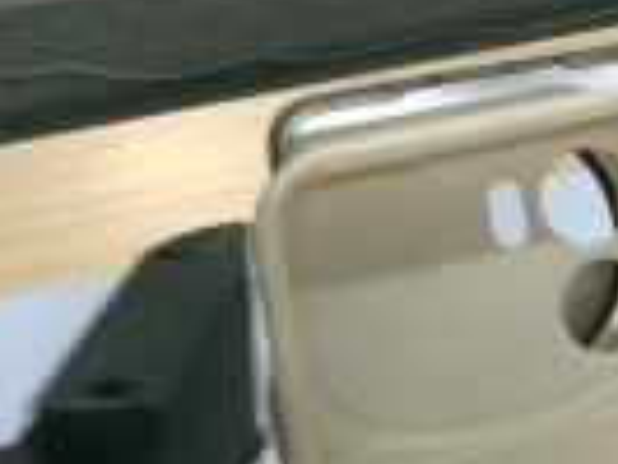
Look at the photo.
the phone case located at (532, 461) depth from viewpoint:
179 mm
more distant: the spot at pixel (155, 16) or the spot at pixel (476, 141):
the spot at pixel (155, 16)
the spot at pixel (109, 415) depth estimate:
75 mm
the spot at pixel (466, 257) depth (from camera):
175 mm
camera depth of the spot at pixel (44, 160):
405 mm
sensor-to-spot at pixel (332, 406) distance:
175 mm
depth at the spot at pixel (336, 341):
174 mm
